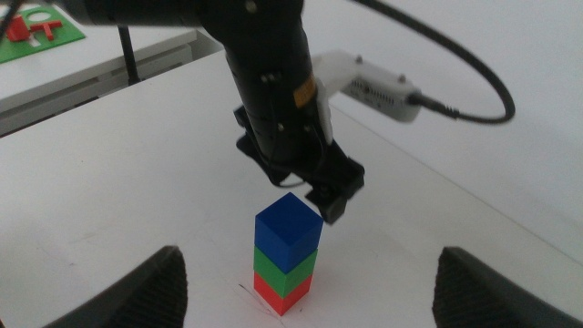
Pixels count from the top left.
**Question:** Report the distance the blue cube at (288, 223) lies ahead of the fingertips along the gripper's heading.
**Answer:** 0.249 m

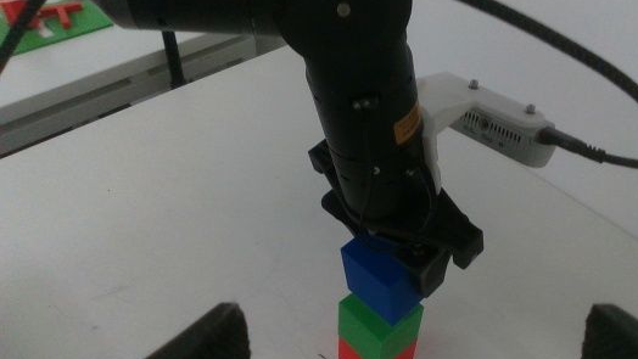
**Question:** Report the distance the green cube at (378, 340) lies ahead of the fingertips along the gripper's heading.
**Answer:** 0.249 m

